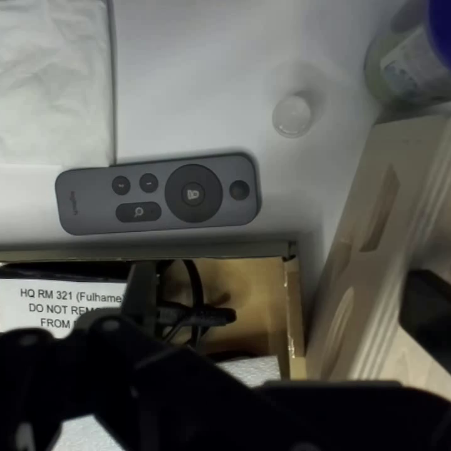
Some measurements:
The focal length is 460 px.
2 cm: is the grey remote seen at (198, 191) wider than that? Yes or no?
yes
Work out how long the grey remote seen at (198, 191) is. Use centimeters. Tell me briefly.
It measures roughly 14 cm.
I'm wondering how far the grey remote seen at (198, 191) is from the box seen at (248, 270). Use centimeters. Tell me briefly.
They're about 6 cm apart.
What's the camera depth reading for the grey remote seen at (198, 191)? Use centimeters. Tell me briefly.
30 cm.
